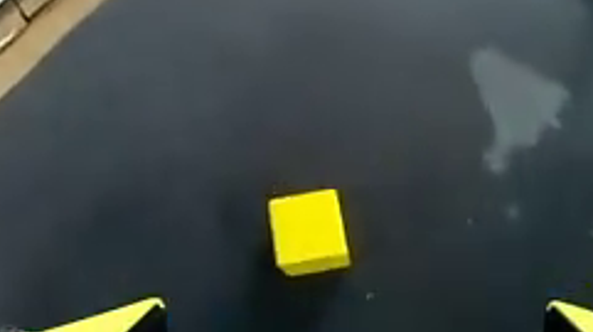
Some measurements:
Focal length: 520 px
Side to side, the width of the yellow cube near (306, 222) is about 30 millimeters.
